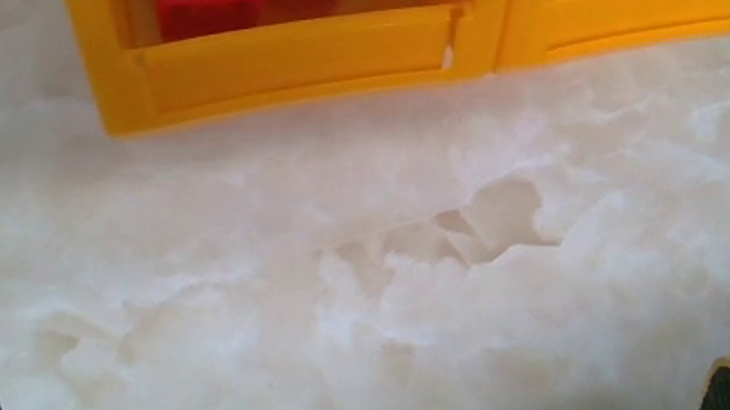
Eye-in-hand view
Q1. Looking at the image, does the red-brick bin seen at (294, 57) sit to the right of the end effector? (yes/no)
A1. No

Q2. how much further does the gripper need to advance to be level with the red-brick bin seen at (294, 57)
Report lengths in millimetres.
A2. Around 126 millimetres

